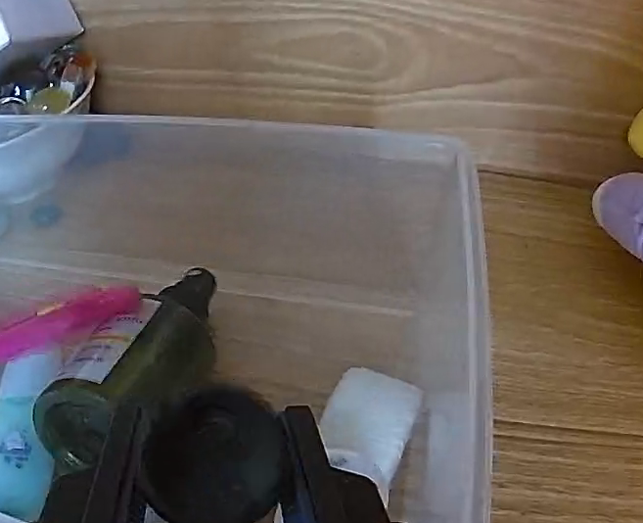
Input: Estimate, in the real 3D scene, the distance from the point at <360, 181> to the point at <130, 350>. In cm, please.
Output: 10.1
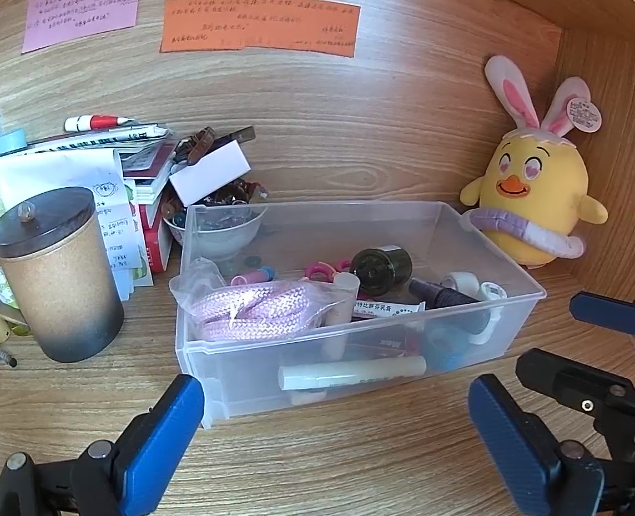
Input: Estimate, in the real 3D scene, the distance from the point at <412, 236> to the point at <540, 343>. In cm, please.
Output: 17.5
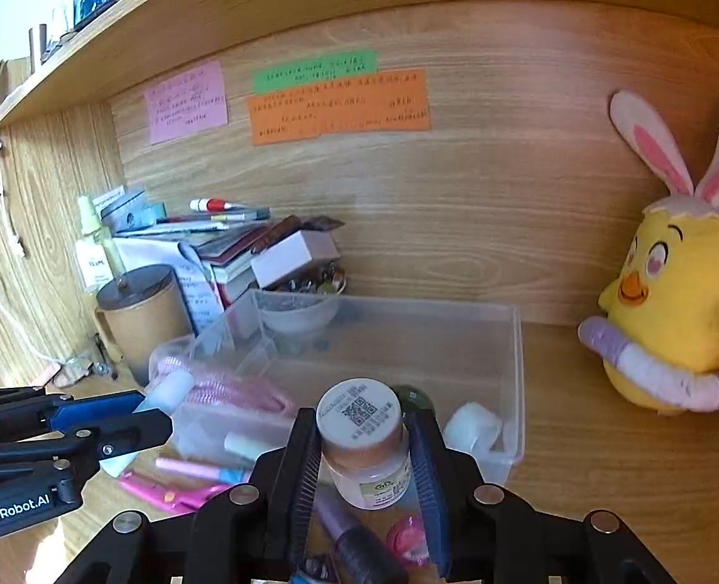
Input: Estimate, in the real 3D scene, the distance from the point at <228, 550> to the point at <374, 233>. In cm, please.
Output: 39.3
